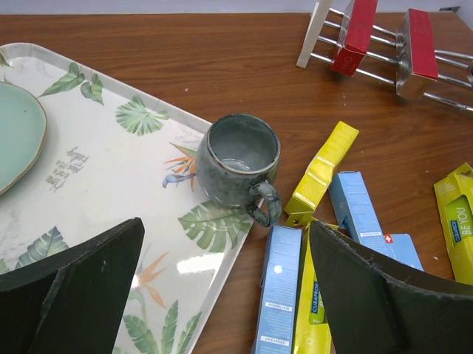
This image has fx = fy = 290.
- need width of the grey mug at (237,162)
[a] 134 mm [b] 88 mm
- b
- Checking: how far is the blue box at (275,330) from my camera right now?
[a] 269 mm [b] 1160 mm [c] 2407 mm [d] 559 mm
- a
